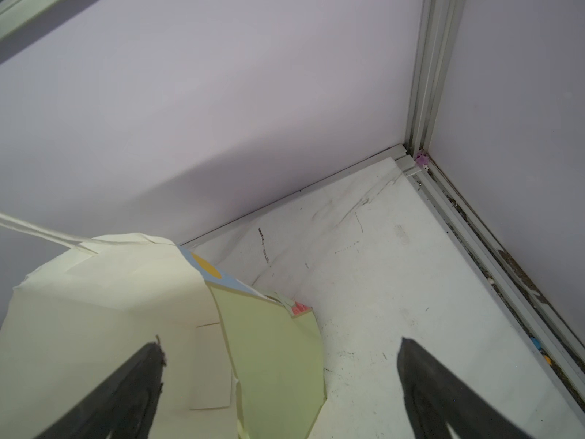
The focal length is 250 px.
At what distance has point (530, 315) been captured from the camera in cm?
33.6

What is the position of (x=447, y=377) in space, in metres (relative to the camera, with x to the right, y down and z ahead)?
(0.044, 0.043, 0.075)

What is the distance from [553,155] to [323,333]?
326 mm

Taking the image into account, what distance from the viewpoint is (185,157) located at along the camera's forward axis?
356 mm

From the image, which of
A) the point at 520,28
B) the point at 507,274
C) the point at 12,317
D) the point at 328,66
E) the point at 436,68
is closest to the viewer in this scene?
the point at 12,317

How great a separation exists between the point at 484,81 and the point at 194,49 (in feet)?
1.108

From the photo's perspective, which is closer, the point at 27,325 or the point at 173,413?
the point at 27,325

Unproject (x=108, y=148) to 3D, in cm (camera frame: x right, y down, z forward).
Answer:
(-24.4, -8.8, 30.7)

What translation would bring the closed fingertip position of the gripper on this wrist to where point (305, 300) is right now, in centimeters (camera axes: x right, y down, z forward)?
(2.6, 7.2, 30.2)

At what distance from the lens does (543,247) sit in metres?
0.331

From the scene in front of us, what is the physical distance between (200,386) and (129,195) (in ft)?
0.997

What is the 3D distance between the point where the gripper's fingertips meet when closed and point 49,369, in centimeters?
25.2

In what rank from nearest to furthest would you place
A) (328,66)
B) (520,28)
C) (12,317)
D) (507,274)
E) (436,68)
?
(12,317)
(520,28)
(328,66)
(436,68)
(507,274)

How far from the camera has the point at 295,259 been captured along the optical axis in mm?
431

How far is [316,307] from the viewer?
1.274 ft

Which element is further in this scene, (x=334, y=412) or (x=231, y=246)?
(x=231, y=246)

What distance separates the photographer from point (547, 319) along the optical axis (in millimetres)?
355

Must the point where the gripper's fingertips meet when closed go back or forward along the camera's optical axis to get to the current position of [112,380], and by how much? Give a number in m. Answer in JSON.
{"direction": "back", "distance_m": 0.024}

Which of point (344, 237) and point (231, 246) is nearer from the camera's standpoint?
point (344, 237)

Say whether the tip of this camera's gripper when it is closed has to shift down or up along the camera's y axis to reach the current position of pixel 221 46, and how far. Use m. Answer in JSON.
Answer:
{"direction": "up", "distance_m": 0.226}

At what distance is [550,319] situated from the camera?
35.2cm

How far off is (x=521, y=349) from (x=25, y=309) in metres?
0.515

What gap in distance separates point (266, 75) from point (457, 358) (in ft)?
1.329

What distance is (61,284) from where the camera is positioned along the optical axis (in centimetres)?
20.7

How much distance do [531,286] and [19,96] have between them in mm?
664

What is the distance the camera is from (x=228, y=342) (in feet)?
0.446

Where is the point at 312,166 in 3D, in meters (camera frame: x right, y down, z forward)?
(0.035, -0.094, 0.466)
